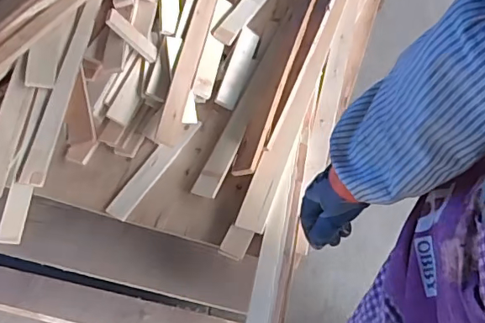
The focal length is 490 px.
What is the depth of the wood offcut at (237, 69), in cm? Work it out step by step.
Opposite edges: (253, 31), (224, 108)
Physical size ≈ 21.4 cm
Size in the image = √((253 - 224)² + (108 - 31)²) = 82 px
Depth = focal length · physical size / size in the image = 490 · 21.4 / 82 = 127.9 cm
